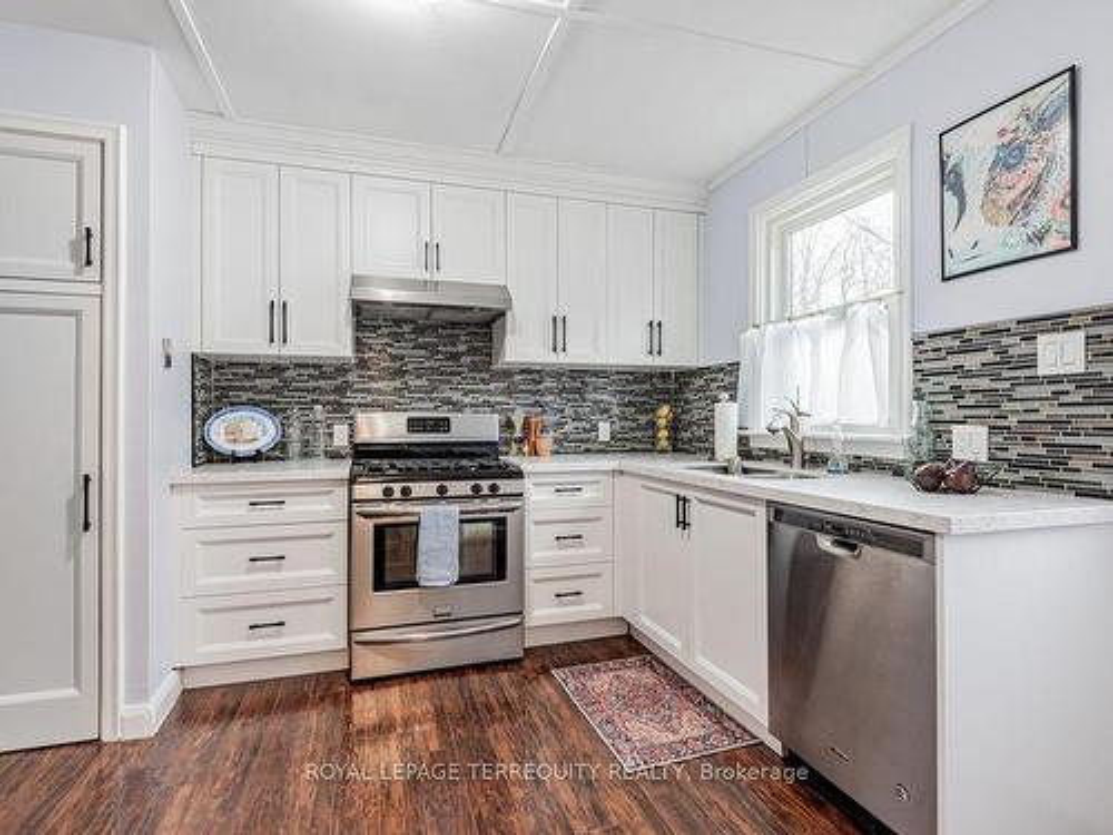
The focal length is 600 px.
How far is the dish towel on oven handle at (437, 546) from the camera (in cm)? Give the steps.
Edges: (438, 505), (437, 587)
True span ≈ 35.8 cm
Span in pixels = √((438 - 437)² + (587 - 505)²) = 82 px
Distance = focal length · true span / span in pixels = 600 · 35.8 / 82 = 262.0 cm
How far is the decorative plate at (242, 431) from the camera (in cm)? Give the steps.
Edges: (202, 431), (283, 431)
True span ≈ 39.5 cm
Span in pixels = 283 - 202 = 81 px
Distance = focal length · true span / span in pixels = 600 · 39.5 / 81 = 292.6 cm
